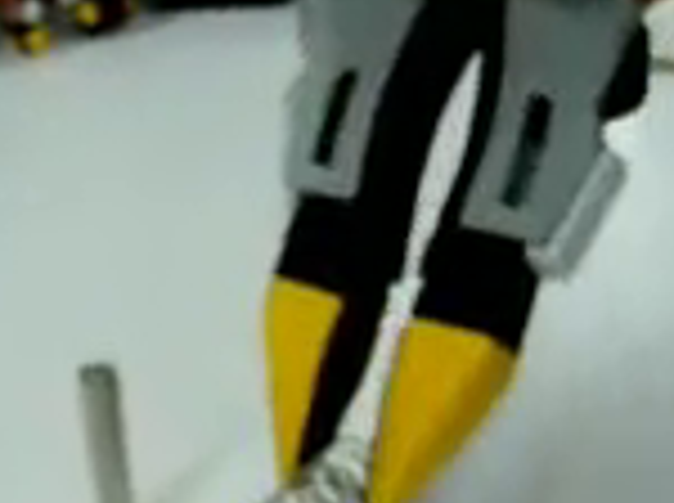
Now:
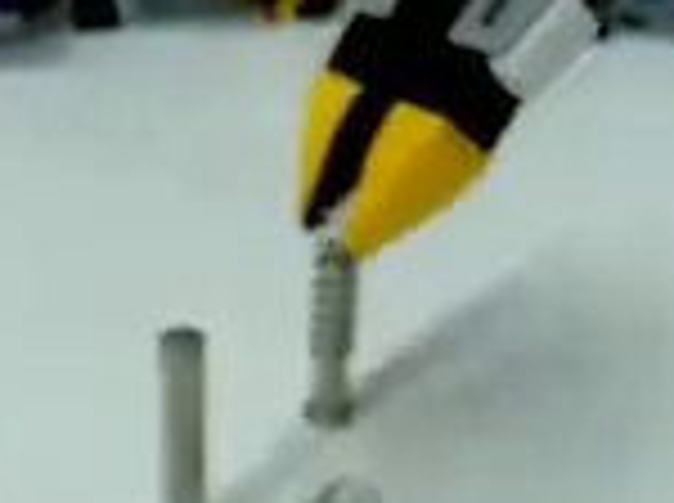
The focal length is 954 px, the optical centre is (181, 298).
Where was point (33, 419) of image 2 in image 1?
out of view
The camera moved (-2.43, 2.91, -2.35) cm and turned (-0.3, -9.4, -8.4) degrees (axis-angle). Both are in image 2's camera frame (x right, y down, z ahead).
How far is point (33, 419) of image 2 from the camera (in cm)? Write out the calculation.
In image 1: out of view, so can't triangulate
Depth by eye ≈ 31.2 cm
